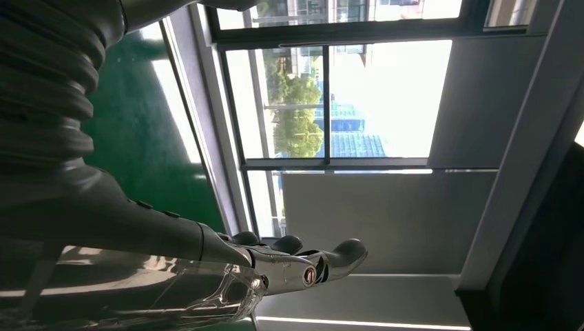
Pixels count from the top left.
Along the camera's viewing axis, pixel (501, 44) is 1.43 meters out.
